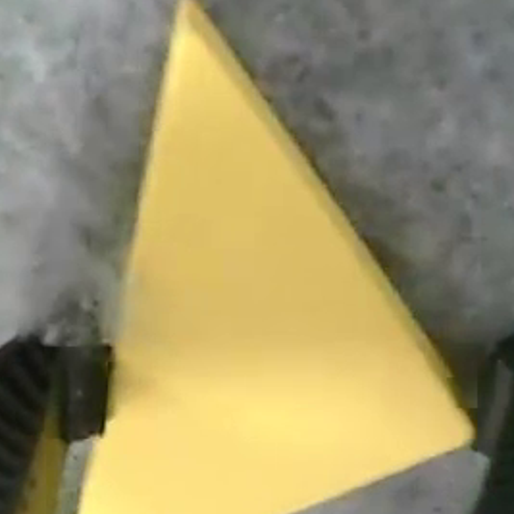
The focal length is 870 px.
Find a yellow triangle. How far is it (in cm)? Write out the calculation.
Location: (278, 380)
Endpoints: (124, 299), (439, 360)
Size in pixels = √((439 - 124)² + (360 - 299)²) = 321 px
Physical size ≈ 4.0 cm
Distance = focal length × physical size / size in pixels = 870 × 4.0 / 321 = 10.8 cm
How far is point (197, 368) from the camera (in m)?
0.11
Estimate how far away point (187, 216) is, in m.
0.10
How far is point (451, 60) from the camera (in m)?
0.09
